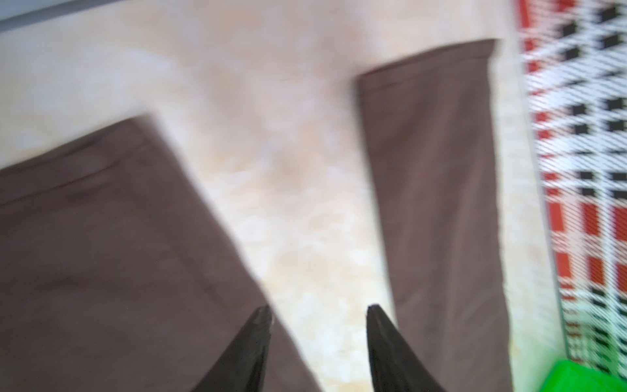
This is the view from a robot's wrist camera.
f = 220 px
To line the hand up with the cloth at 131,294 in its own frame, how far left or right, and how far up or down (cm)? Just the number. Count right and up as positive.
(-12.1, -3.2)
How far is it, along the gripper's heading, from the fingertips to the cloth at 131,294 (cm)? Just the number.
3.8
